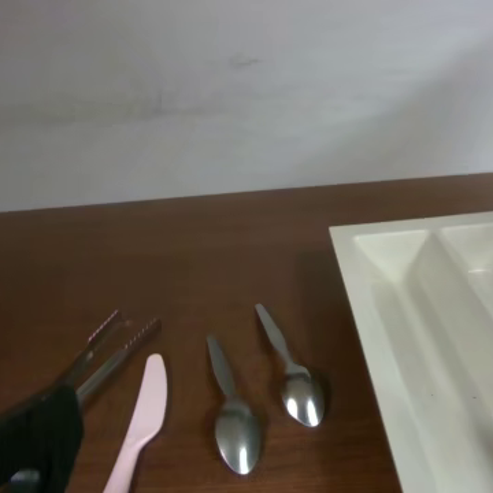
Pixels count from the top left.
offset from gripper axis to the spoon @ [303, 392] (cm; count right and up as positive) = 0.6, -14.6
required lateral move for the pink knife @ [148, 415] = left
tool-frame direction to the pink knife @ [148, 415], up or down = down
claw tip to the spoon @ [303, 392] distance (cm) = 21.2
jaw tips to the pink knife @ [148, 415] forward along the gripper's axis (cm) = 15.0
